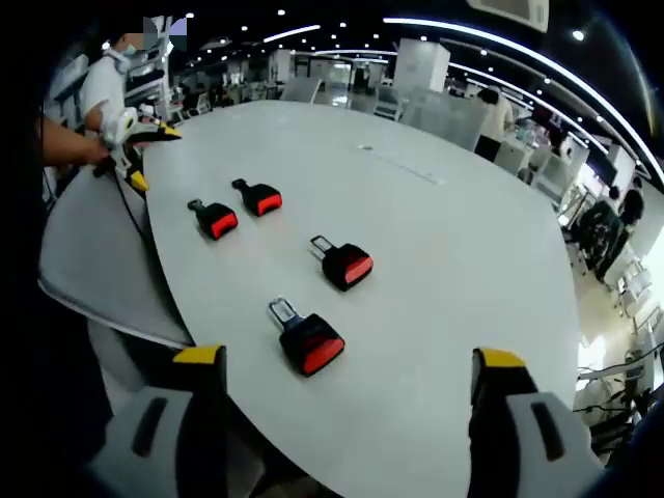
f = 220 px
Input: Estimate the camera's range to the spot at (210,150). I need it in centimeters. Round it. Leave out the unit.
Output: 55
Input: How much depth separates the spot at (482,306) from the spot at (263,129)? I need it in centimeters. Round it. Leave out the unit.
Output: 44
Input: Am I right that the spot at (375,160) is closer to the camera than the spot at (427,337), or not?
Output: Nope.
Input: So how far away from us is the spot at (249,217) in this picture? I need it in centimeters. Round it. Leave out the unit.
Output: 34
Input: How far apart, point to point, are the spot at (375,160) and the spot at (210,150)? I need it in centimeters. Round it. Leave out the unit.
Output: 51
